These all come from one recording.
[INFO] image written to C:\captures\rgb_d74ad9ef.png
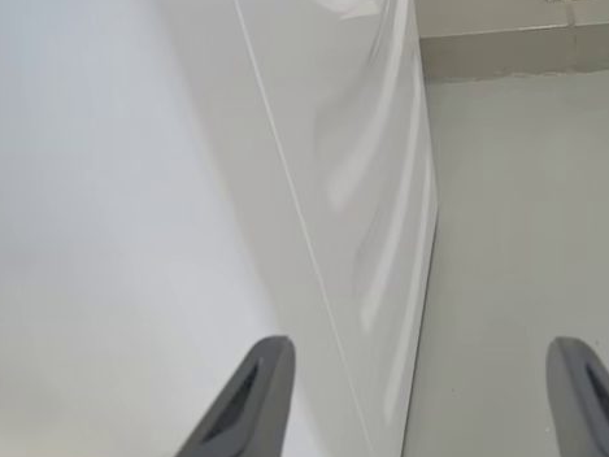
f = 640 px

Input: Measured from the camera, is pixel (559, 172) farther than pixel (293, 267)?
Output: yes
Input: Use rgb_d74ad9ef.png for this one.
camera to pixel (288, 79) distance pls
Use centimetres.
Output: roughly 27.0 centimeters
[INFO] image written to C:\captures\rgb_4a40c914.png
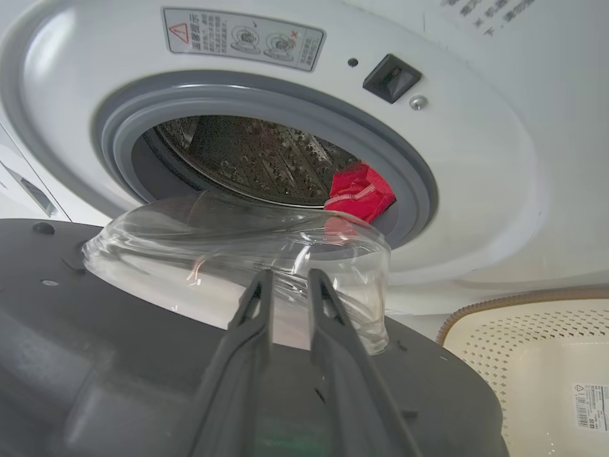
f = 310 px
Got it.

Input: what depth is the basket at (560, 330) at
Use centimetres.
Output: roughly 43.3 centimeters
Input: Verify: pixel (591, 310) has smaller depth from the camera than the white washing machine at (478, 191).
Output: no
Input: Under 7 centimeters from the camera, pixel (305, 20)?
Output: no
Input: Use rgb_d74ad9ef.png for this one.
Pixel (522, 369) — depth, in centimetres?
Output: roughly 52.0 centimeters
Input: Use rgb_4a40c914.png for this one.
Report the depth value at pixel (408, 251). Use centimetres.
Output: roughly 39.8 centimeters
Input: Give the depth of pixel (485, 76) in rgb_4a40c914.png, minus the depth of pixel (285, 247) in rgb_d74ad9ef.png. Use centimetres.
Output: -12.9 centimeters
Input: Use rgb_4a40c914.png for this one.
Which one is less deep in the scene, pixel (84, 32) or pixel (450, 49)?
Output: pixel (450, 49)
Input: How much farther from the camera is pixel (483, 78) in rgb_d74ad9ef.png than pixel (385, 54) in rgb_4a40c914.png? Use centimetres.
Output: 75.4 centimeters
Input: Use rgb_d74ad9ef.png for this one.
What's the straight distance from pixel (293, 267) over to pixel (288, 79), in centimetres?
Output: roughly 7.8 centimeters
